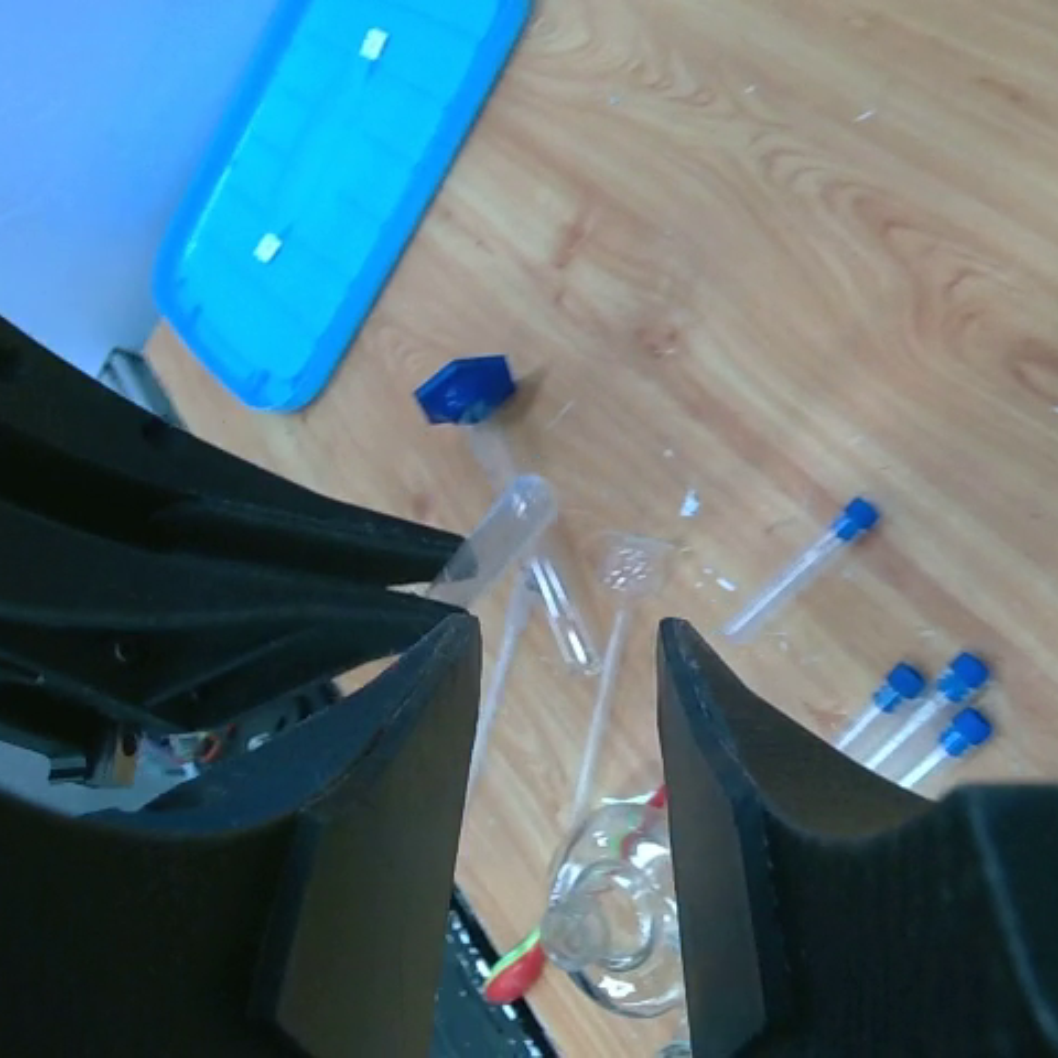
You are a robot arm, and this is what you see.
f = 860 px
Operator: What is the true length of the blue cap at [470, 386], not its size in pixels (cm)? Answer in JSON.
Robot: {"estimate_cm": 5.3}
